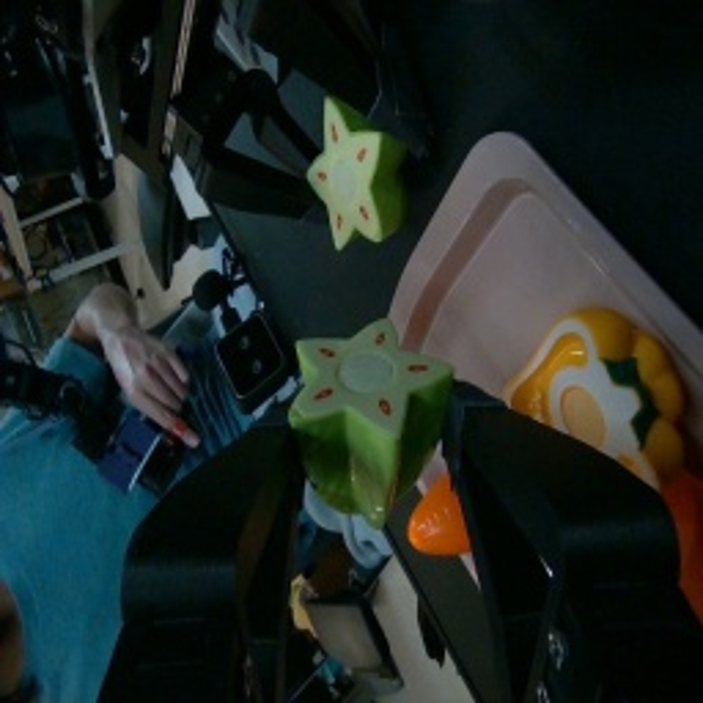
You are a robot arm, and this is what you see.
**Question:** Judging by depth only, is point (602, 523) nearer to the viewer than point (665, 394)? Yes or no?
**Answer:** yes

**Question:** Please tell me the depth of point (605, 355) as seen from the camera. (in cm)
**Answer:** Point (605, 355) sits about 12 cm away.

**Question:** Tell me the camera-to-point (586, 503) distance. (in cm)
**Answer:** That's 7 cm.

